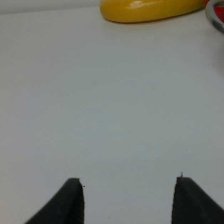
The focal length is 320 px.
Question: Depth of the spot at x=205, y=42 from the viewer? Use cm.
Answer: 43.0 cm

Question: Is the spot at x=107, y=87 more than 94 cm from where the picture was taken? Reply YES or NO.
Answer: NO

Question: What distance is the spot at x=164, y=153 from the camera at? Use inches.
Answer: 11.7 in

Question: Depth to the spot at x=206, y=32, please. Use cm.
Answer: 44.9 cm

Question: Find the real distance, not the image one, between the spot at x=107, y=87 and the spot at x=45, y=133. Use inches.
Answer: 3.7 in

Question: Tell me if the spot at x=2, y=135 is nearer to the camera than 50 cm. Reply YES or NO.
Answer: YES

